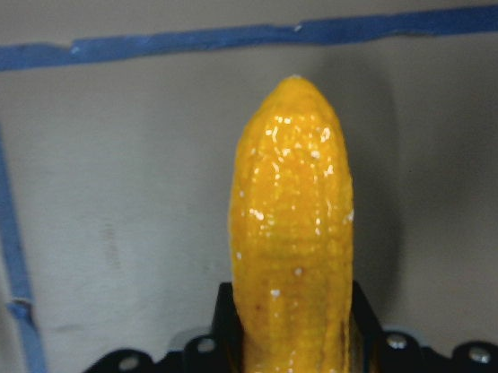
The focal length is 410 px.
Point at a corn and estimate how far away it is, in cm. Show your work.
Position in the image: (290, 224)
Opposite edges: (229, 224), (352, 224)
Size in pixels = 352 - 229 = 123 px
Actual size ~ 4.0 cm
Depth = focal length * actual size / size in pixels = 410 * 4.0 / 123 = 13.3 cm
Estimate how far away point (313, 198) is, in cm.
13.0
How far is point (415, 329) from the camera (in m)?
0.17
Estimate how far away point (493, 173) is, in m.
0.16
